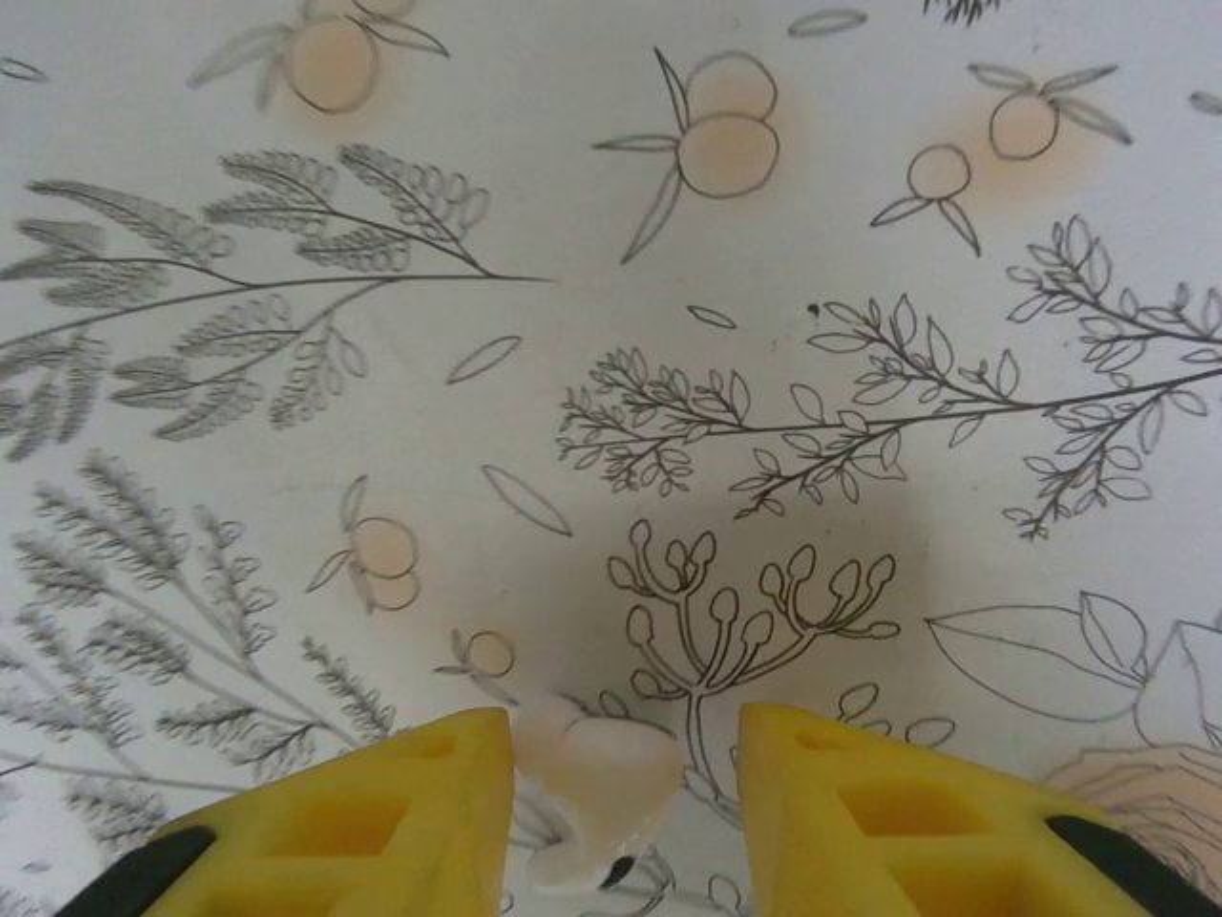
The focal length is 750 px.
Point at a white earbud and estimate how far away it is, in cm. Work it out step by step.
Pixel: (596, 776)
Edge pixels: (547, 796), (682, 773)
Size in the image = √((682 - 547)² + (796 - 773)²) = 137 px
Actual size ≈ 1.9 cm
Depth = focal length · actual size / size in the image = 750 · 1.9 / 137 = 10.4 cm
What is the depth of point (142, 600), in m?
0.110
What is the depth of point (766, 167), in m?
0.082
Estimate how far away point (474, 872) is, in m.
0.071
